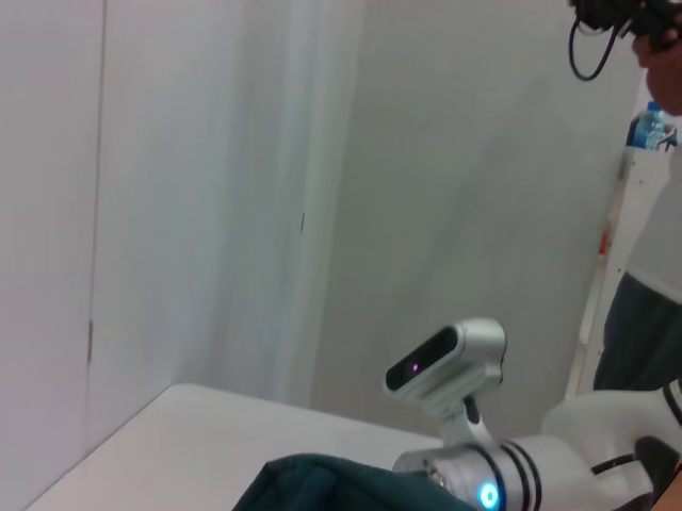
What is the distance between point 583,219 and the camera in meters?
1.708

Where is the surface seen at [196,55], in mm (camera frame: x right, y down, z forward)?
(-156, -231, 742)

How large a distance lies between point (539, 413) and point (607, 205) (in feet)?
1.975

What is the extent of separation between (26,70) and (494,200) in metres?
1.390

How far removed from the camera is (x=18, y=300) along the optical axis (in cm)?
51.9

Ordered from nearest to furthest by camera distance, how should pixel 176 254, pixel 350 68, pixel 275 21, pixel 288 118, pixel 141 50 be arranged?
pixel 141 50, pixel 176 254, pixel 275 21, pixel 288 118, pixel 350 68

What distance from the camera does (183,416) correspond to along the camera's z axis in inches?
31.09

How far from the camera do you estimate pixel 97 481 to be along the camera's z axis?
647mm

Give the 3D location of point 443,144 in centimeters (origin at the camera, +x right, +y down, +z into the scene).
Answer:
(28.4, -29.8, 168.6)

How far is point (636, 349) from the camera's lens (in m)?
1.015

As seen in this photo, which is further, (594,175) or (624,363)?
(594,175)

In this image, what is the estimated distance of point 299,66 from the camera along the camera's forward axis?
1.147 m

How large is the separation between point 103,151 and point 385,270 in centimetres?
122.1

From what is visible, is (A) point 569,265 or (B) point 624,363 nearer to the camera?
(B) point 624,363

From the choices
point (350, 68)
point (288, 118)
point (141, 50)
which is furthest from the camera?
point (350, 68)

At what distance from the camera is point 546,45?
1.617 metres

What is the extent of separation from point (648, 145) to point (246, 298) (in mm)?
1184

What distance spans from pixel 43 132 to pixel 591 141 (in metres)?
1.473

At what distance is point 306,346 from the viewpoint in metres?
1.680

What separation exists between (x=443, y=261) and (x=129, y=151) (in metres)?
1.215

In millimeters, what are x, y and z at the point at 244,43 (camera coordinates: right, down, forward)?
(-120, -290, 876)

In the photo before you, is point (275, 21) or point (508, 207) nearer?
point (275, 21)

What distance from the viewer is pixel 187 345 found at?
884mm
